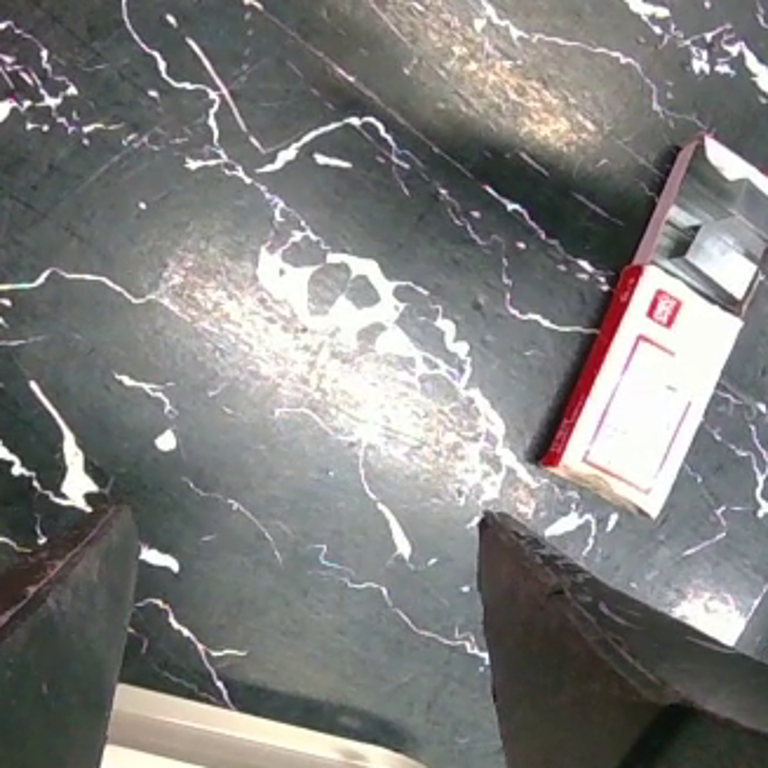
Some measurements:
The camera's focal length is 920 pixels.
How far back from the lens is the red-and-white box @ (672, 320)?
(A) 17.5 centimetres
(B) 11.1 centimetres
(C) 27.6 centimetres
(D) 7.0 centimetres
(C)
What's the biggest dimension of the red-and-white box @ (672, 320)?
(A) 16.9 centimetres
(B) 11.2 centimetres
(B)
